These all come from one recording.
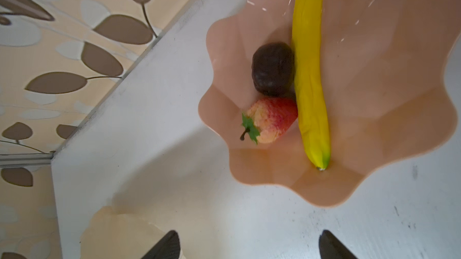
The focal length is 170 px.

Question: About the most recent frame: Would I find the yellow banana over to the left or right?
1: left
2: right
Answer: 2

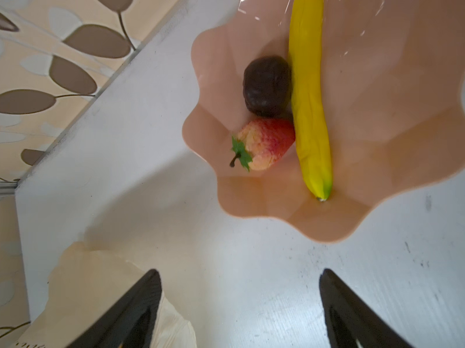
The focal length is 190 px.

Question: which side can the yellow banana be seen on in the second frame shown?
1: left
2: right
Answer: 2

